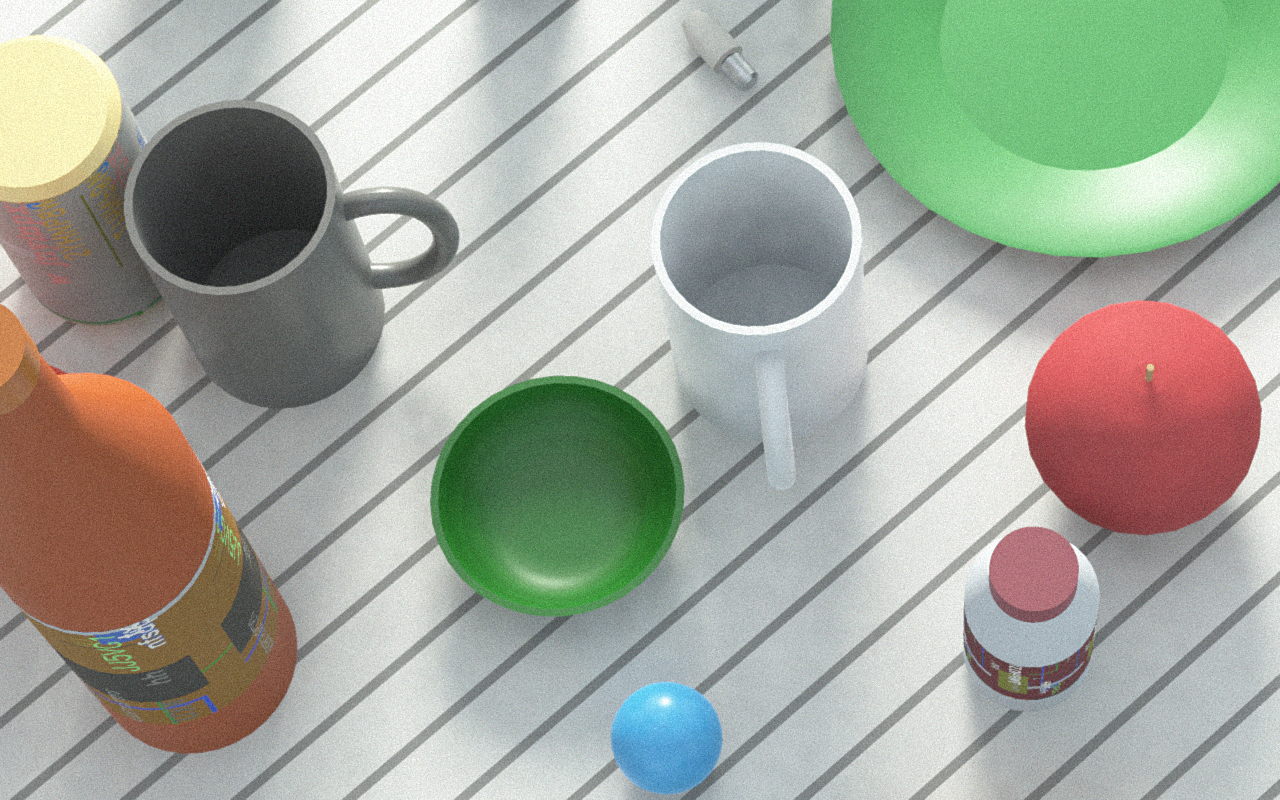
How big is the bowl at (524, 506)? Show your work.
Actual span ≈ 9.3 cm
Endpoints: (436, 536), (677, 456)
Apparent span = √((677 - 436)² + (536 - 456)²) = 254 px
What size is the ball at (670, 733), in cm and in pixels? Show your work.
Actual span ≈ 3.9 cm
Endpoints: (627, 777), (705, 698)
Apparent span = √((705 - 627)² + (777 - 698)²) = 111 px
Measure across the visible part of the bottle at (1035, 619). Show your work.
Actual span ≈ 4.5 cm
Endpoints: (964, 611), (1095, 626)
Apparent span = √((1095 - 964)² + (626 - 611)²) = 132 px
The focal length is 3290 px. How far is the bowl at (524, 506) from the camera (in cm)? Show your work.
Depth = focal length × actual span / apparent span = 3290 × 9.3 / 254 = 120.5 cm
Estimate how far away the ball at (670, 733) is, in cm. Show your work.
Depth = focal length × actual span / apparent span = 3290 × 3.9 / 111 = 115.6 cm
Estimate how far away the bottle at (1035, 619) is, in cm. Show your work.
Depth = focal length × actual span / apparent span = 3290 × 4.5 / 132 = 112.2 cm
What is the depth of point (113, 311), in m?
1.25
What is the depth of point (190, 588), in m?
1.07
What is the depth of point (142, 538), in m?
1.02
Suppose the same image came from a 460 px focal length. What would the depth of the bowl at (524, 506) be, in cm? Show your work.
Depth = focal length × actual span / apparent span = 460 × 9.3 / 254 = 16.8 cm
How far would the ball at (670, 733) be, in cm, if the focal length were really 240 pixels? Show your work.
Depth = focal length × actual span / apparent span = 240 × 3.9 / 111 = 8.4 cm
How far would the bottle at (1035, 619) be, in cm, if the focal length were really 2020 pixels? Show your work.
Depth = focal length × actual span / apparent span = 2020 × 4.5 / 132 = 68.9 cm
